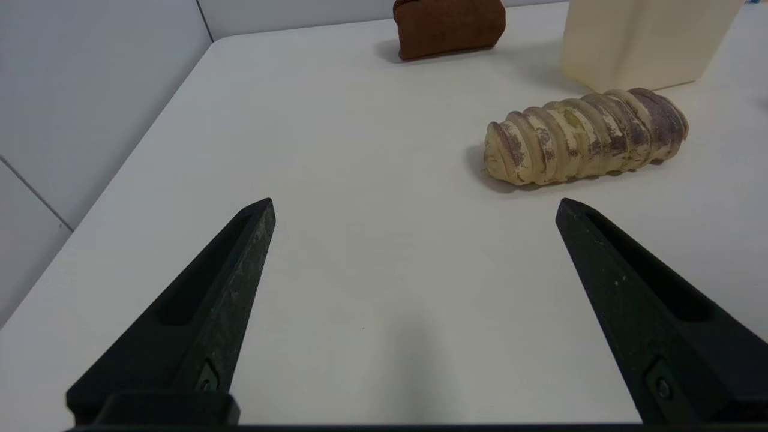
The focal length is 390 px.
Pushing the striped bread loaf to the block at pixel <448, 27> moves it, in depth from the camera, farther
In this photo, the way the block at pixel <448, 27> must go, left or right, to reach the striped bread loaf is right.
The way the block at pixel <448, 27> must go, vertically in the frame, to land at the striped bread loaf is down.
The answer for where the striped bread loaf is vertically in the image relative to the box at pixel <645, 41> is down.
